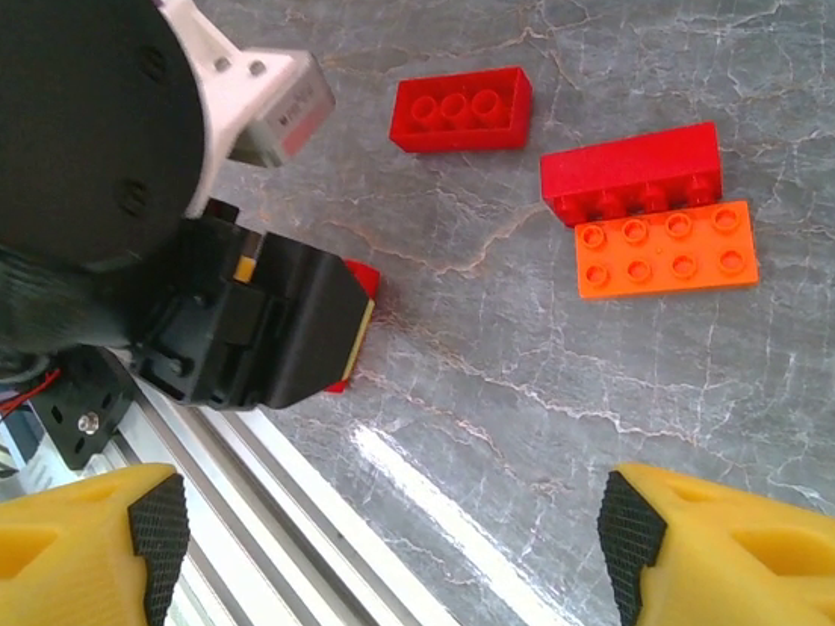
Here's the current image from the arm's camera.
[request] To get closer to the red lego near column 658, row 171, which way should the gripper slide sideways in the camera's view, right or left?
[reply] right
[request] To find the orange lego near column 689, row 250 in a copy of this photo flipped top-to-bottom, should you look on the right or left?
[reply] right
